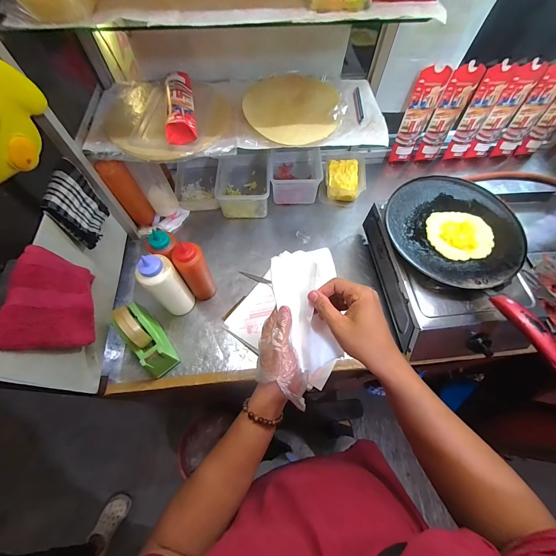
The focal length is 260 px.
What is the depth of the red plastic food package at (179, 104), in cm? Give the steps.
Edge pixels: (174, 72), (182, 145)
True size ≈ 15.6 cm
Size in pixels = √((182 - 174)² + (145 - 72)²) = 73 px
Depth = focal length × true size / size in pixels = 260 × 15.6 / 73 = 55.6 cm
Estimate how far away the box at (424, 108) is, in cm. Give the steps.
Edge pixels: (438, 67), (393, 163)
True size ≈ 31.9 cm
Size in pixels = √((438 - 393)² + (163 - 67)²) = 106 px
Depth = focal length × true size / size in pixels = 260 × 31.9 / 106 = 78.2 cm
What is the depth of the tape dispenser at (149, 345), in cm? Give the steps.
Edge pixels: (121, 306), (169, 371)
True size ≈ 17.2 cm
Size in pixels = √((169 - 121)² + (371 - 306)²) = 81 px
Depth = focal length × true size / size in pixels = 260 × 17.2 / 81 = 55.2 cm
